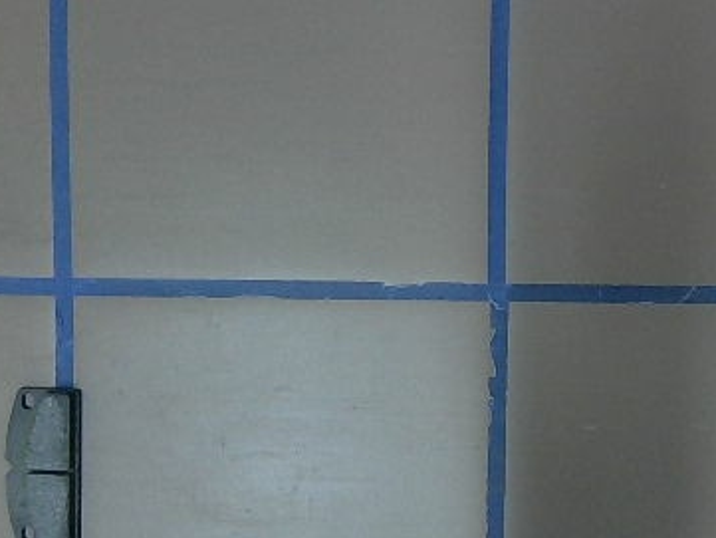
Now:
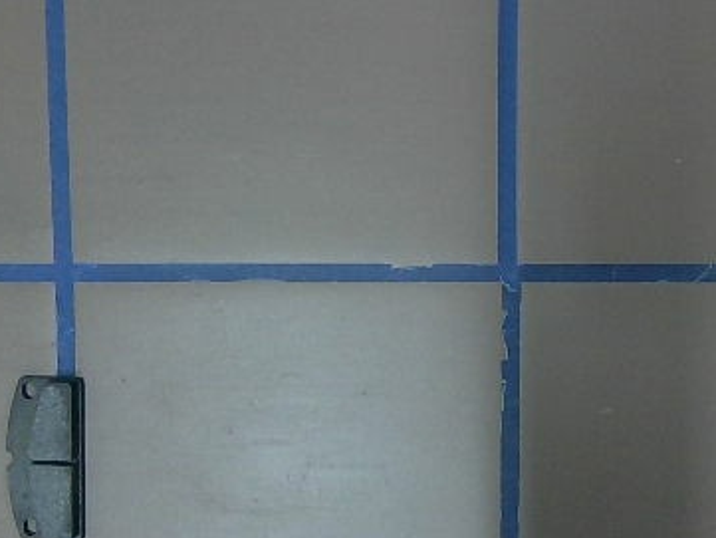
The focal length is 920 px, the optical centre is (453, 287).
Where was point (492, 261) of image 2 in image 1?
[482, 280]
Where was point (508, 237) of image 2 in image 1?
[497, 257]
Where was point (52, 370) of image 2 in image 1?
[51, 381]
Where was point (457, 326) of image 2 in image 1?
[446, 343]
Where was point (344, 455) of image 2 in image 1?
[335, 468]
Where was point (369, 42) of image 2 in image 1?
[365, 67]
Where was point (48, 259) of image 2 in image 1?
[48, 273]
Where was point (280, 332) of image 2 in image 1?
[274, 347]
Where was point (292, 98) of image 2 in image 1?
[289, 119]
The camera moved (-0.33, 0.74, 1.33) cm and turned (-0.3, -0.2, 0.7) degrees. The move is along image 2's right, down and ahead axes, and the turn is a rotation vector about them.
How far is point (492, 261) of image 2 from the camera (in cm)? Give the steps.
In image 1: (482, 280)
Lens distortion: small
With the camera's turn undone = (482, 280) rotated by (0.3, 0.2, -0.7) degrees = (485, 275)
Parallax in y = 275 - 261 = 14 px
Pixels from centre = 275 - 287 = -12 px
Depth = (focal length * move down - pixels from centre * move ahead) / parallax = (920 * 0.74 - (-12) * 1.33) / 14 = (680.8 - (-15.96)) / 14 = 696.76 / 14 = 49.8 cm
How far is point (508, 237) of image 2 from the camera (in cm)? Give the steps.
In image 1: (497, 257)
Lens distortion: small
With the camera's turn undone = (497, 257) rotated by (0.3, 0.2, -0.7) degrees = (500, 252)
Parallax in y = 252 - 237 = 15 px
Pixels from centre = 252 - 287 = -35 px
Depth = (focal length * move down - pixels from centre * move ahead) / parallax = (920 * 0.74 - (-35) * 1.33) / 15 = (680.8 - (-46.55)) / 15 = 727.35 / 15 = 48.5 cm
